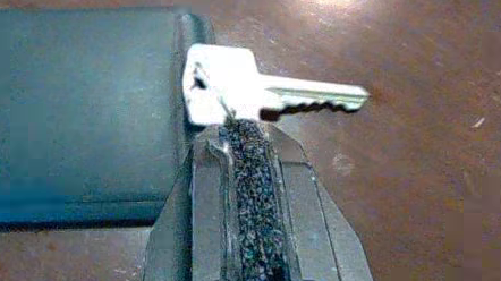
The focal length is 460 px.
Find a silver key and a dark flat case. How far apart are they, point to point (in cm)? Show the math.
Silver key: pixel (265, 92), depth: about 11.8 cm
Dark flat case: pixel (0, 109), depth: about 11.8 cm
Offset across the image: about 6.8 cm
Depth offset = 11.8 - 11.8 = 0.0 cm
Total distance = sqrt(offset across the image^2 + depth offset^2) = sqrt(6.8^2 + 0.0^2) = 6.8 cm
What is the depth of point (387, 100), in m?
0.130
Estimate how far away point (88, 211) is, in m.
0.104
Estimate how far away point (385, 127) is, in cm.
12.5
